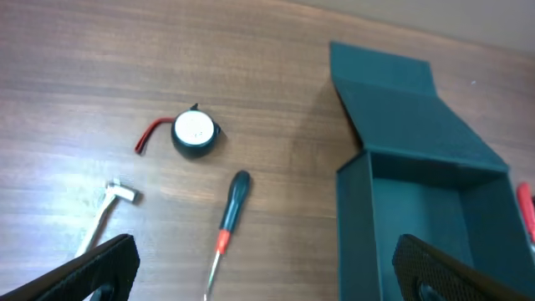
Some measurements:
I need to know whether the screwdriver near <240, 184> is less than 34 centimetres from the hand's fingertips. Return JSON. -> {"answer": true}
